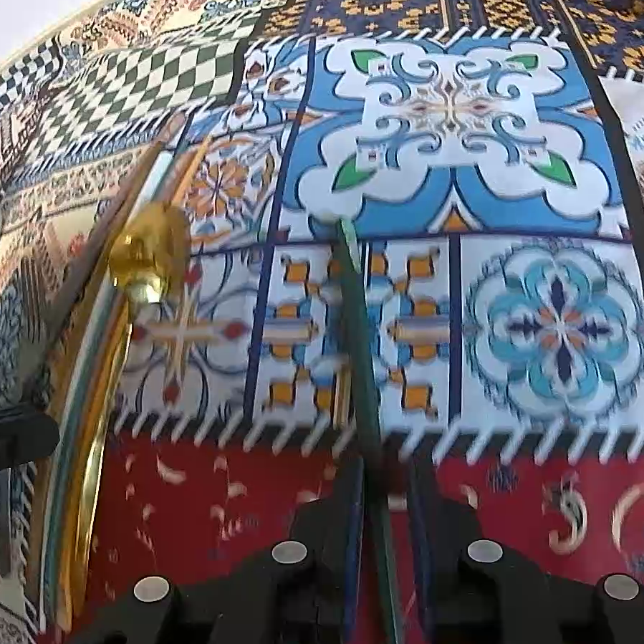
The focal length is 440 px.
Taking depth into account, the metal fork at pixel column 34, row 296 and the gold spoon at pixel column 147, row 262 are 94 mm apart.
